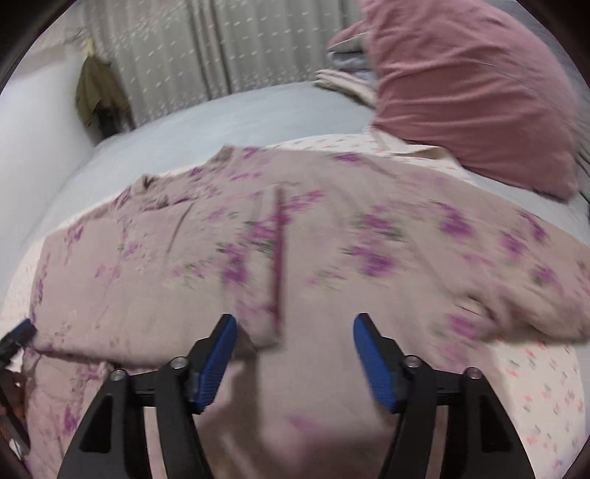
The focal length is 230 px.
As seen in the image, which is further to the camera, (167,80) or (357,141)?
(167,80)

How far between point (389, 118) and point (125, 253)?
1.451 feet

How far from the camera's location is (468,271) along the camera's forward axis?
13.3 centimetres

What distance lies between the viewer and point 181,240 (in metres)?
0.201

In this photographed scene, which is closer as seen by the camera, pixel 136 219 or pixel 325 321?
pixel 325 321

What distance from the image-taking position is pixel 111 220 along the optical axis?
25.5cm

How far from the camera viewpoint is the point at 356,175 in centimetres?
22.5

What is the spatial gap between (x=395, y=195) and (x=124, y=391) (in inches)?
9.40

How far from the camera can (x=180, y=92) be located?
1.486 m

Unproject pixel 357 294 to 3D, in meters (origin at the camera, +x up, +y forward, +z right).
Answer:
(-0.026, 0.146, 0.043)

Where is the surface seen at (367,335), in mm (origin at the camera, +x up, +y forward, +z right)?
(-35, 93, 33)

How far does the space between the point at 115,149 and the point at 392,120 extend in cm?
110.6

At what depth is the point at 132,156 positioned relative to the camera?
54.4cm

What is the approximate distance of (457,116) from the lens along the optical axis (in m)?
0.230

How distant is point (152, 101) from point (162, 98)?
0.341 ft

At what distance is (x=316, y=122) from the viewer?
439 millimetres

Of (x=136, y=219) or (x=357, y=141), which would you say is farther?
(x=357, y=141)
